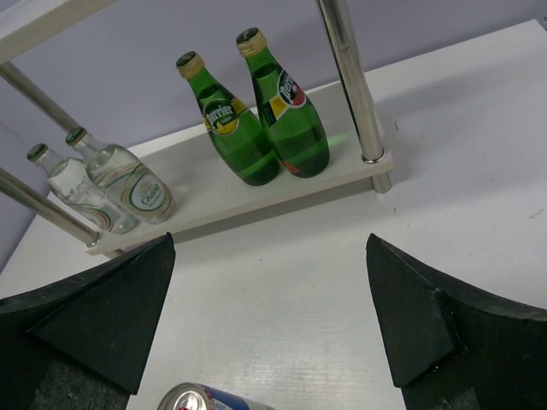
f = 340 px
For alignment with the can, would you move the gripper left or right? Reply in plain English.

In the photo, the can is found to the left of the gripper.

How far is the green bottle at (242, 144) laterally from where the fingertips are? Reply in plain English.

The lateral shift required before the jaws line up with the green bottle at (242, 144) is 1.7 inches left.

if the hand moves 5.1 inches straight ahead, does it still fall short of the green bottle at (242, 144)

yep

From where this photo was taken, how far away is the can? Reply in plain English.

The can has a depth from the camera of 10.3 inches.

